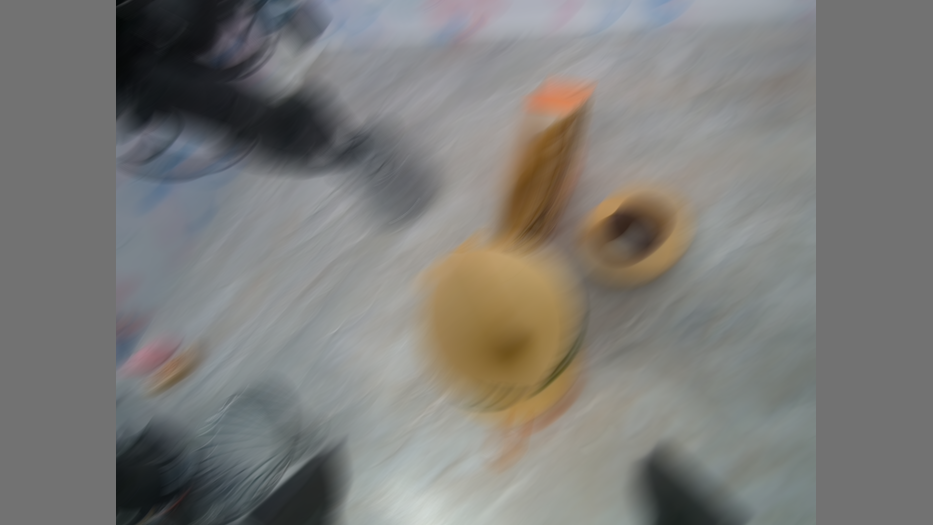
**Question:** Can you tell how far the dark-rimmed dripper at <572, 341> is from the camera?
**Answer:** 187 millimeters.

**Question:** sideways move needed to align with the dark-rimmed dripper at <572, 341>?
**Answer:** Right 50 millimeters.

